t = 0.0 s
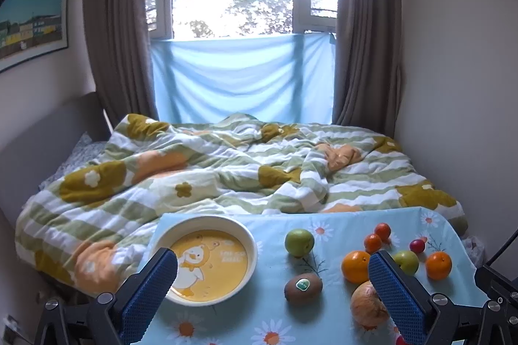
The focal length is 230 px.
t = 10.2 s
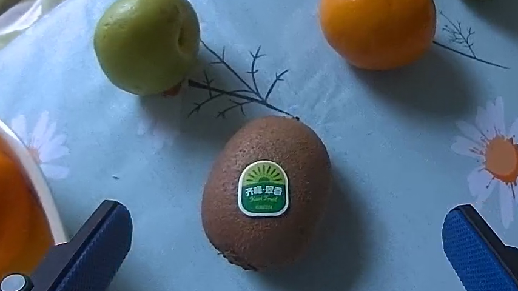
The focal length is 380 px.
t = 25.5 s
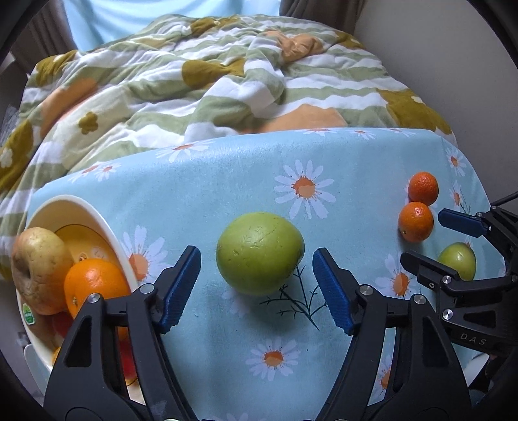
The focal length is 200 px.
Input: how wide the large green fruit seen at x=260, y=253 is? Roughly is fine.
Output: 44 mm
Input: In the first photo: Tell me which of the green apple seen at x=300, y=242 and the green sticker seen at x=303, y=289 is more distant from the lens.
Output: The green apple
